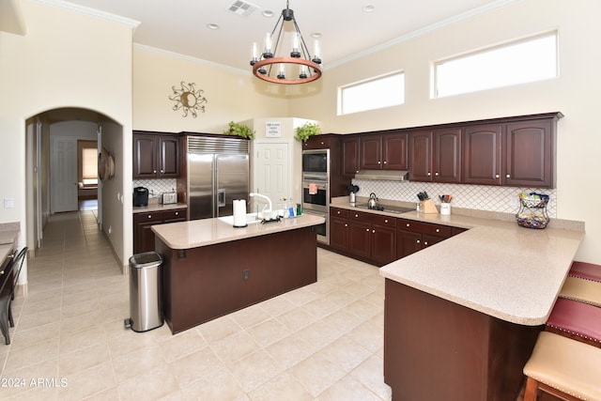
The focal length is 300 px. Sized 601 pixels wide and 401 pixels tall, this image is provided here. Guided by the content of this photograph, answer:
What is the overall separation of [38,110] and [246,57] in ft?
11.7

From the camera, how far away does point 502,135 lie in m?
3.71

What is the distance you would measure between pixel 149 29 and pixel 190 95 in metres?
1.45

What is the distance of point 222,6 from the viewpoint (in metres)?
4.09

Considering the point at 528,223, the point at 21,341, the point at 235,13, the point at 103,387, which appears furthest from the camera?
the point at 235,13

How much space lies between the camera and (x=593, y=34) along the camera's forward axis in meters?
3.33

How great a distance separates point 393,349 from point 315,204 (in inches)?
161

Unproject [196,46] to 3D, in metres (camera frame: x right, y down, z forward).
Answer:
(-1.87, -2.78, 5.46)

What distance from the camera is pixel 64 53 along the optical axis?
156 inches

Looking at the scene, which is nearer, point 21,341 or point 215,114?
point 21,341

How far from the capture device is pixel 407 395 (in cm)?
200

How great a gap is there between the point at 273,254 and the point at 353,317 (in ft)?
3.92

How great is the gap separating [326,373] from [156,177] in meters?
4.63

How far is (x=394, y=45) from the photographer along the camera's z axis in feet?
16.9

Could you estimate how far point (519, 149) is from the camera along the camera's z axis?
3594 millimetres

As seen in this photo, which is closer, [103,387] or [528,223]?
[103,387]

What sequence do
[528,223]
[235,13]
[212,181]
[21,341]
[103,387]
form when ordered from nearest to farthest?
[103,387], [21,341], [528,223], [235,13], [212,181]

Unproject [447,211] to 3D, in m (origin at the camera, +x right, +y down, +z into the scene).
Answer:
(2.17, 0.17, 4.48)

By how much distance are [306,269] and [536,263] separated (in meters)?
2.58

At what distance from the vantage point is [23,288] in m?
3.79

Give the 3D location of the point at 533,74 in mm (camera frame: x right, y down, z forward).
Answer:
(2952, -1592, 3830)

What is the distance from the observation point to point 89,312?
340 cm

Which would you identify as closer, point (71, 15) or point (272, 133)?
point (71, 15)
